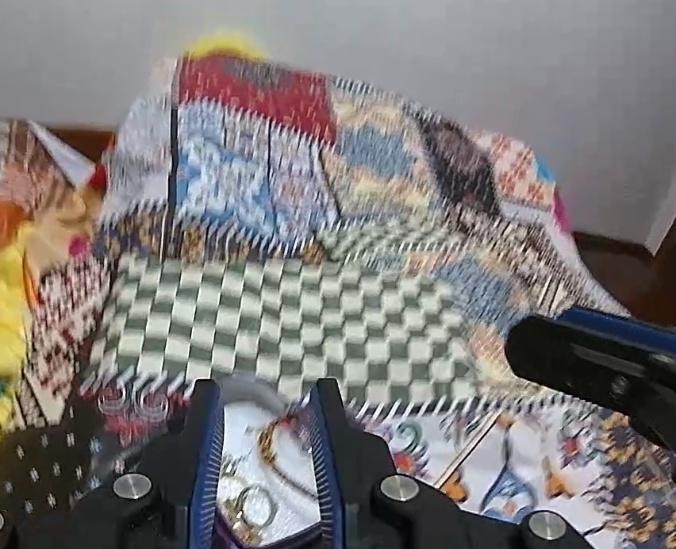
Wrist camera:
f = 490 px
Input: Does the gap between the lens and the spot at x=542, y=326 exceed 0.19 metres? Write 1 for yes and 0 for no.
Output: 0
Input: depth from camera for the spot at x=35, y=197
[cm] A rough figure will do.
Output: 71 centimetres
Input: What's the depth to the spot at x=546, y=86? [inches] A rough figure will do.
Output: 61 inches
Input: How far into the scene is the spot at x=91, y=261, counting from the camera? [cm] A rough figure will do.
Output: 36 centimetres
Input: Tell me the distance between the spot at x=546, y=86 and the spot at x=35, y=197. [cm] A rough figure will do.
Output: 161 centimetres
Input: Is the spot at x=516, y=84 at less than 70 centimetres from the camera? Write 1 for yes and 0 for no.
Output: 0
